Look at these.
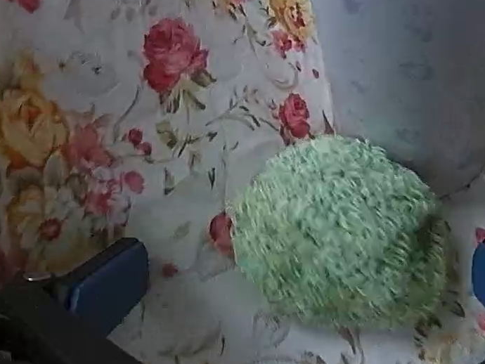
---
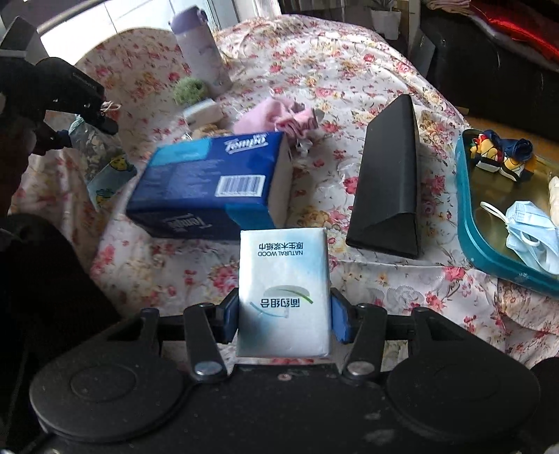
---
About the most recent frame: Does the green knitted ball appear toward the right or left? left
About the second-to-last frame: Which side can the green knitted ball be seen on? right
